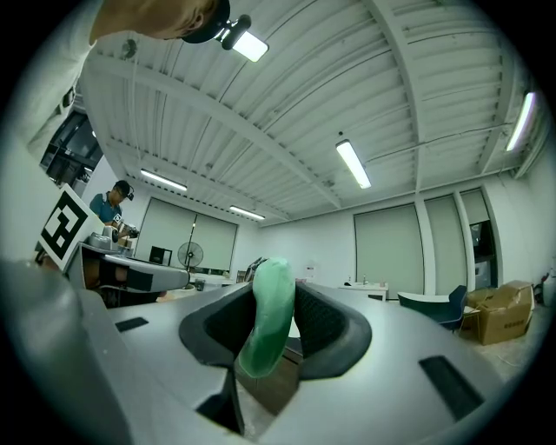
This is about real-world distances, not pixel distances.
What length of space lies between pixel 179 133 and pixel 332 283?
4517mm

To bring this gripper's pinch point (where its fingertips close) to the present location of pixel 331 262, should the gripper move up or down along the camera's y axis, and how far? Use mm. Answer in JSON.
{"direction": "down", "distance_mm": 1088}

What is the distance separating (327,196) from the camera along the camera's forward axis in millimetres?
2804

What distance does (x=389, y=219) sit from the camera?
2.55 m

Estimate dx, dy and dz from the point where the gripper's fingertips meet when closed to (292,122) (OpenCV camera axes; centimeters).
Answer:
(19.7, -131.3, 138.4)

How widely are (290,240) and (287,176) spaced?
2.45 meters

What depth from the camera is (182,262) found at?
340.5cm

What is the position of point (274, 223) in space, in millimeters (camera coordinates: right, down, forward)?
(-113, 186, 5116)

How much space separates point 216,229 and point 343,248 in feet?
14.39

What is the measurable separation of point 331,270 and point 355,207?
1807 millimetres

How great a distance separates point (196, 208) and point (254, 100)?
4.11 m

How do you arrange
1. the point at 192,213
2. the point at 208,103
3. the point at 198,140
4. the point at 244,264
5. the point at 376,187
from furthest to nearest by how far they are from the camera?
the point at 244,264 > the point at 192,213 > the point at 376,187 > the point at 198,140 > the point at 208,103

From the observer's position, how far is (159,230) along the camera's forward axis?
3391mm

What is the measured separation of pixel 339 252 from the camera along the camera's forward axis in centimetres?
317.9

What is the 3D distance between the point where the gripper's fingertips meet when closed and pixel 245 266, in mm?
5531

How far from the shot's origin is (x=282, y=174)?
2.55m

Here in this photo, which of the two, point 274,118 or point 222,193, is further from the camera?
point 222,193

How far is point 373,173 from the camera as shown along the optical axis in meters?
2.11

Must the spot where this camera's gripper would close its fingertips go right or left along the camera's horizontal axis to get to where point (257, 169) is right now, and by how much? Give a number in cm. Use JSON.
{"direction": "left", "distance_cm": 39.3}

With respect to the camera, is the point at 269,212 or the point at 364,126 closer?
the point at 364,126

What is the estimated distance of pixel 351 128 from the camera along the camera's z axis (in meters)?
1.40

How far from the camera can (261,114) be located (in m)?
1.40

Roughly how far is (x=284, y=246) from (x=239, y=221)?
2.15 m

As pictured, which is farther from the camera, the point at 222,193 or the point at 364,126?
the point at 222,193

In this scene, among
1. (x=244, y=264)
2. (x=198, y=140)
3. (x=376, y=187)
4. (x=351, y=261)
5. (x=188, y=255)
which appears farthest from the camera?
(x=244, y=264)

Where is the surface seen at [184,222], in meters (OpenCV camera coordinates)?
(-3.224, 0.135, 3.984)

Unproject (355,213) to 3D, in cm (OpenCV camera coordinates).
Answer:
(206.5, -15.0, 317.9)
